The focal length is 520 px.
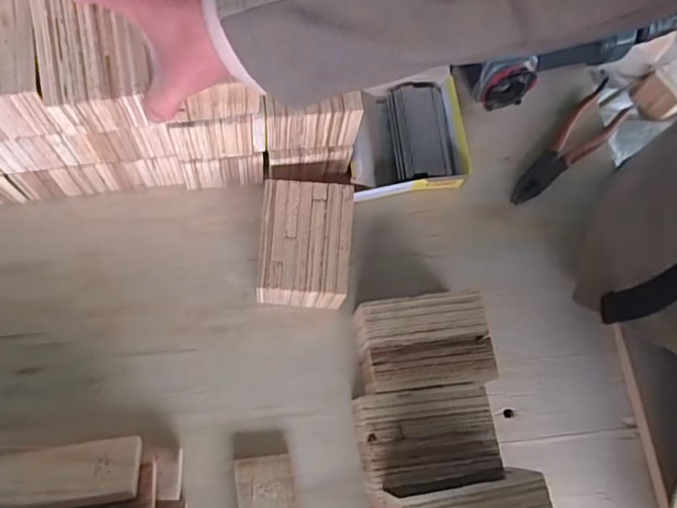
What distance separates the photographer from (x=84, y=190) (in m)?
0.583

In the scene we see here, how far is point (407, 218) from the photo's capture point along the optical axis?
0.625 metres

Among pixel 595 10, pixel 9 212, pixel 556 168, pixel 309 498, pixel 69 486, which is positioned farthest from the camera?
pixel 556 168

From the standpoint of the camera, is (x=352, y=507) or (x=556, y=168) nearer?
(x=352, y=507)

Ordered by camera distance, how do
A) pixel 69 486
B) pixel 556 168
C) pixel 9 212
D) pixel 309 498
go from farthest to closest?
pixel 556 168, pixel 9 212, pixel 309 498, pixel 69 486

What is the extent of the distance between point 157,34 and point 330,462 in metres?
0.422

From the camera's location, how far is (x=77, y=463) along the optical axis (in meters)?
0.440

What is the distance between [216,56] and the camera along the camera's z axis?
0.388 m

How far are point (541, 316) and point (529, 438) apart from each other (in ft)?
0.443

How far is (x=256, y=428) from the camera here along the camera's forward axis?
528mm

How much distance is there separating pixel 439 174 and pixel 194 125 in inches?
11.72

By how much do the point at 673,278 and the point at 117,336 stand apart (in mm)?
506

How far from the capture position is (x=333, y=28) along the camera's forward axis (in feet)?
1.179

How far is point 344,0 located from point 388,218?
301 millimetres

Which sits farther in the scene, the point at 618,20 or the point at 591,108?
the point at 591,108

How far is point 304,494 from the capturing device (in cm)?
51.3

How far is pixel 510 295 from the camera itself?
61.7 centimetres

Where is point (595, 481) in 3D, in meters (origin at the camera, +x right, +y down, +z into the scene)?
(0.258, 0.235, 0.557)

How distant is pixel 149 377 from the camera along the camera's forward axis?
53.3 cm

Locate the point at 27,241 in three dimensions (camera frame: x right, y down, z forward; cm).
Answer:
(-35.6, -1.5, 56.0)

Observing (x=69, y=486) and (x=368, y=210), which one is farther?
(x=368, y=210)

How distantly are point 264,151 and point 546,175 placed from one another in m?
0.332

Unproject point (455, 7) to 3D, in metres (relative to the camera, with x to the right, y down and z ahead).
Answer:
(0.065, -0.141, 0.335)
